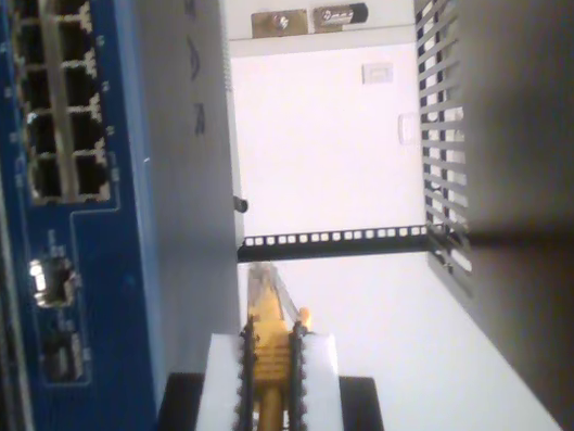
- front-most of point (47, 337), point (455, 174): point (47, 337)
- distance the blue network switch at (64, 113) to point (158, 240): 5 cm
